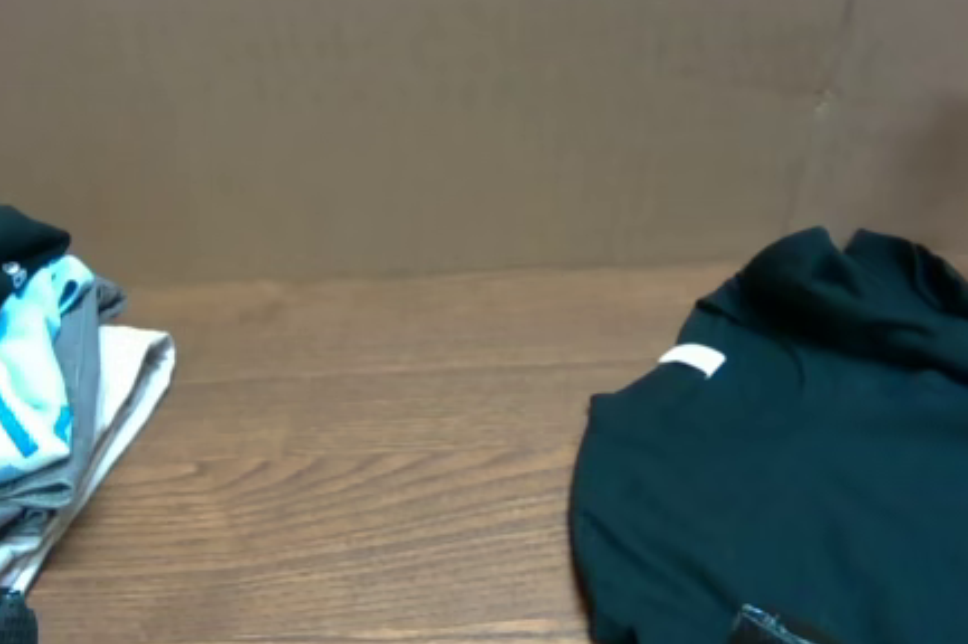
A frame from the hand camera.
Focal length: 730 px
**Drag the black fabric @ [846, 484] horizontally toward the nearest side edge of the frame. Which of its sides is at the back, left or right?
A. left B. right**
A

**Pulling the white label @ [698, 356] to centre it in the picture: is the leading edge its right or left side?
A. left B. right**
A

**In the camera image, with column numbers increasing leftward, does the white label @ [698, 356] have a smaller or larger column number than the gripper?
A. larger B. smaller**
B

